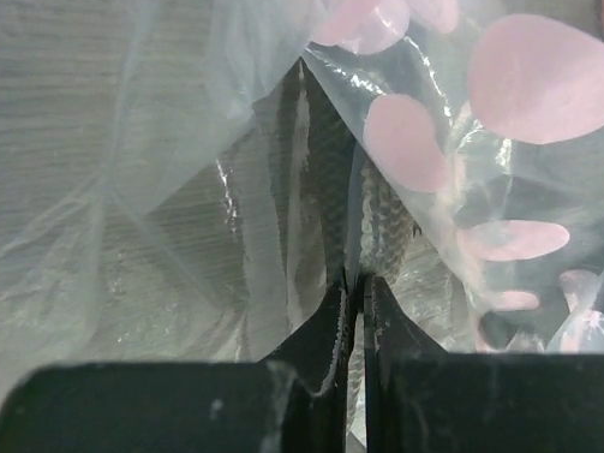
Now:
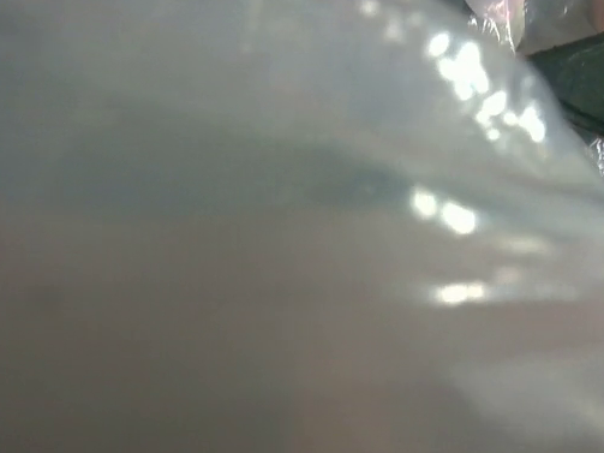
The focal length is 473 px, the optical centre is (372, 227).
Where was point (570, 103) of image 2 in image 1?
moved
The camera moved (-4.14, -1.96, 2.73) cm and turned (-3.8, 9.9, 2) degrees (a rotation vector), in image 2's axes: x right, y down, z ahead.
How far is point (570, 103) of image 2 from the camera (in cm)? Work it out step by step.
Same point in image 1: it moved, so can't triangulate
Estimated depth ≈ 15.5 cm
